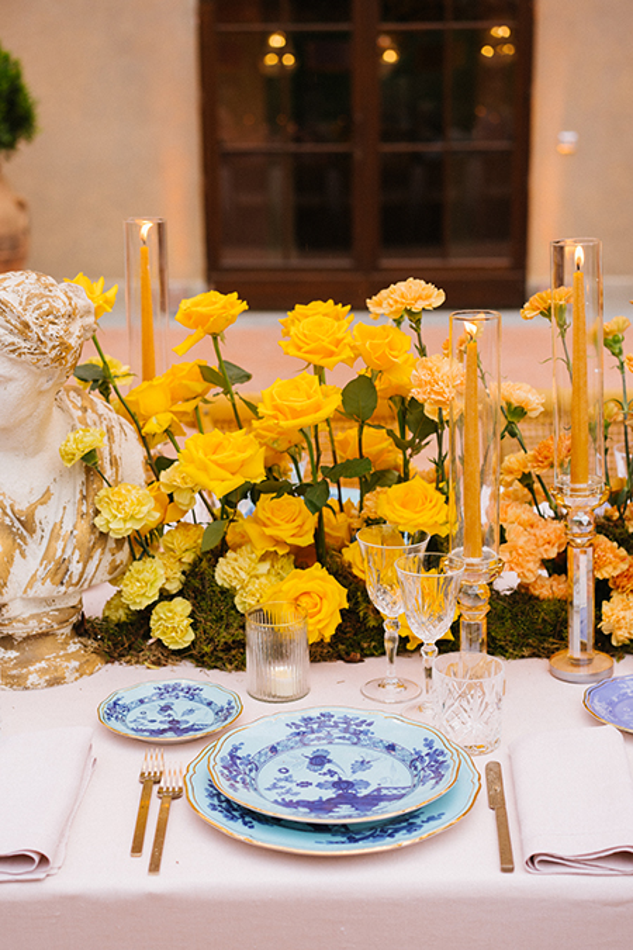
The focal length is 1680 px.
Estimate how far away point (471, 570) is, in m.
1.872
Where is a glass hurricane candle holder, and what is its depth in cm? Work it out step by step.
Location: (580, 441)
Edges: (576, 238), (580, 681)
Size in pixels = sqrt((580 - 576)^2 + (681 - 238)^2) = 443 px
Physical size ≈ 52.2 cm
Distance from the camera = focal length * physical size / size in pixels = 1680 * 52.2 / 443 = 198.0 cm
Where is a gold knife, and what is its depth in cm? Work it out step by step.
Location: (500, 814)
Edges: (491, 762), (508, 871)
Size in pixels = sqrt((508 - 491)^2 + (871 - 762)^2) = 110 px
Physical size ≈ 11.3 cm
Distance from the camera = focal length * physical size / size in pixels = 1680 * 11.3 / 110 = 172.6 cm
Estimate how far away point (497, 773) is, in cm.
174.4
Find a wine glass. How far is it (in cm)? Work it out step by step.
Location: (387, 601)
Edges: (384, 525), (391, 701)
Size in pixels = sqrt((391 - 384)^2 + (701 - 525)^2) = 176 px
Physical size ≈ 20.3 cm
Distance from the camera = focal length * physical size / size in pixels = 1680 * 20.3 / 176 = 193.8 cm
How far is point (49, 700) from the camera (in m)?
1.955
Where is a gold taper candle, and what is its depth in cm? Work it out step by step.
Location: (578, 379)
Edges: (578, 247), (578, 483)
Size in pixels = 483 - 247 = 236 px
Physical size ≈ 27.7 cm
Distance from the camera = focal length * physical size / size in pixels = 1680 * 27.7 / 236 = 197.2 cm
